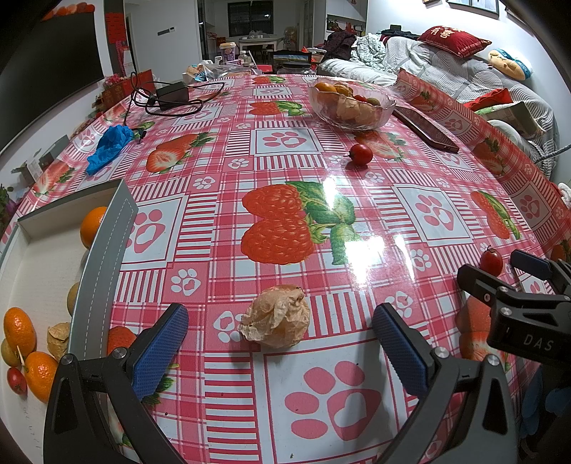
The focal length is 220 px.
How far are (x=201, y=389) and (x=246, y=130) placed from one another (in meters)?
0.262

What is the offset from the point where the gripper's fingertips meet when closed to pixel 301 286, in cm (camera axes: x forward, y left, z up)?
(-0.9, -1.2, 1.1)

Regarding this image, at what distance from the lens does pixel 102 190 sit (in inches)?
5.28

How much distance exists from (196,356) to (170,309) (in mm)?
27

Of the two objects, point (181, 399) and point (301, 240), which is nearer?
point (181, 399)

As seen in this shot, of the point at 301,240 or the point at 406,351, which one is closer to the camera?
the point at 406,351

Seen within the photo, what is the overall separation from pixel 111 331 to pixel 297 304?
11.6 centimetres

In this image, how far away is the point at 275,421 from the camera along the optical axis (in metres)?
0.077

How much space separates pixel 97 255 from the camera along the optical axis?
0.100m

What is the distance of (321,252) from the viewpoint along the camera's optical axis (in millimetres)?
135

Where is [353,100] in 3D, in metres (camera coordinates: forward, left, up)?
(0.207, -0.086, 0.167)

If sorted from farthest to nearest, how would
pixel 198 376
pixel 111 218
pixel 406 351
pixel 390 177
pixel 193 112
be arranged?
1. pixel 193 112
2. pixel 390 177
3. pixel 111 218
4. pixel 198 376
5. pixel 406 351

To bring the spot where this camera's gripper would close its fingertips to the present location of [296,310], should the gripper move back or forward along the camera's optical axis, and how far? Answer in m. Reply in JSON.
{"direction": "back", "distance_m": 0.042}

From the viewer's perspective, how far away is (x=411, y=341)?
6.8cm

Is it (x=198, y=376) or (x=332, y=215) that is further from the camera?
(x=332, y=215)

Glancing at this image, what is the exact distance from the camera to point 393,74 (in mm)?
1357

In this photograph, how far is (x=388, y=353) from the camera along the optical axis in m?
0.083

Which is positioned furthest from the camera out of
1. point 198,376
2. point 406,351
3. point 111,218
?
point 111,218

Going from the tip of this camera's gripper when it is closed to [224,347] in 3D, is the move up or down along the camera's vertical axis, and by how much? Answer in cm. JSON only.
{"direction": "down", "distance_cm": 1.7}

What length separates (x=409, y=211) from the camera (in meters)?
0.158

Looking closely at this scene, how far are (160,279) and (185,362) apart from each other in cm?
5.4

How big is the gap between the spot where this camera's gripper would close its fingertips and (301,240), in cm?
4.1

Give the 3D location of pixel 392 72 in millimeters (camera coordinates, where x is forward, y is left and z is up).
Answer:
(1427, -1087, 1662)

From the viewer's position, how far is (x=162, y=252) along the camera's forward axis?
134mm

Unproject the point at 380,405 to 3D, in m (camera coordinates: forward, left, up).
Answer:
(0.079, -0.050, -0.080)

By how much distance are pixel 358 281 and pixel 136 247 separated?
15.3cm

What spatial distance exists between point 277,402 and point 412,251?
0.417 feet
